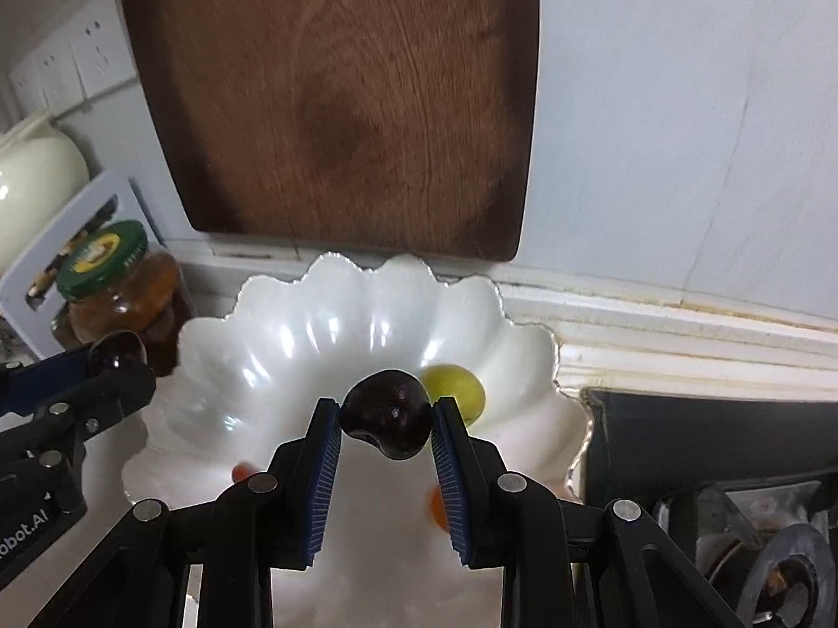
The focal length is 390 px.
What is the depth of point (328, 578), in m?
0.195
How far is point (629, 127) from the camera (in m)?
0.187
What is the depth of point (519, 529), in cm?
6.1
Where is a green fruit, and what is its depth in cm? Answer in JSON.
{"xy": [445, 381], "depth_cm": 23.9}
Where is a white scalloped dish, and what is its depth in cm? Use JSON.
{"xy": [388, 593], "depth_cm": 18.3}
